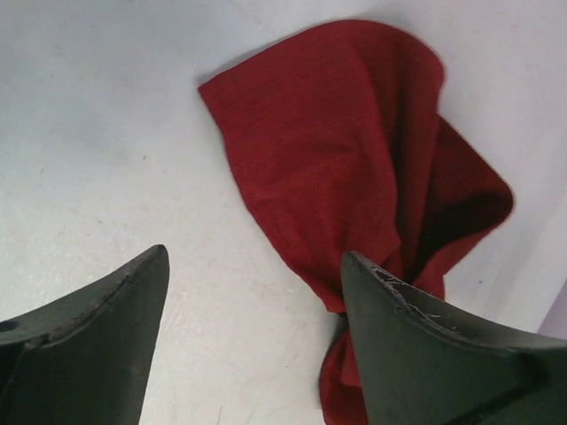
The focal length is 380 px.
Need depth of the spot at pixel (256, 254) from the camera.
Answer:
246mm
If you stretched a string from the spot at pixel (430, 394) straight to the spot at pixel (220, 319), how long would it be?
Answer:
187mm
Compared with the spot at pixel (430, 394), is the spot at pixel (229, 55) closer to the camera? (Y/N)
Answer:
N
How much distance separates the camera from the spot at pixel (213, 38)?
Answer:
183mm
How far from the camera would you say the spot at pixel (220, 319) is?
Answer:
246mm
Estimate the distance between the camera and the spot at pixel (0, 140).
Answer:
143mm
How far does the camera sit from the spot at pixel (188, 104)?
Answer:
186mm
